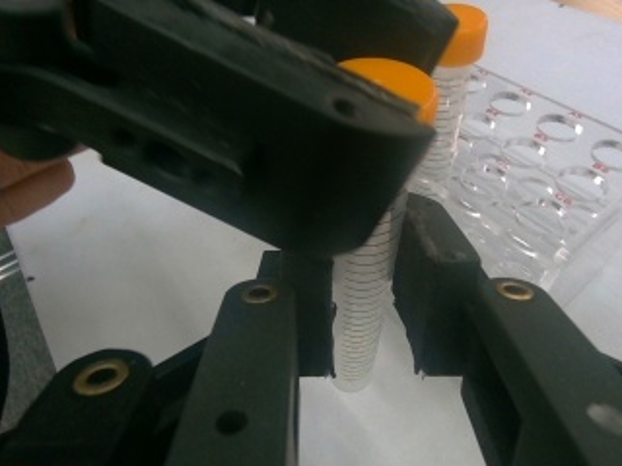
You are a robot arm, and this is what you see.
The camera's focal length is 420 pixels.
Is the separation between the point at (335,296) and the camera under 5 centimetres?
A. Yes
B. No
B. No
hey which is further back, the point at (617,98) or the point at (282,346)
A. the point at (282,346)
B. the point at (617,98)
B. the point at (617,98)
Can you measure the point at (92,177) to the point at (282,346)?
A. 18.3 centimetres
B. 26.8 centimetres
B. 26.8 centimetres
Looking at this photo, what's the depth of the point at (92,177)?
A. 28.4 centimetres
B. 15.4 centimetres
A. 28.4 centimetres
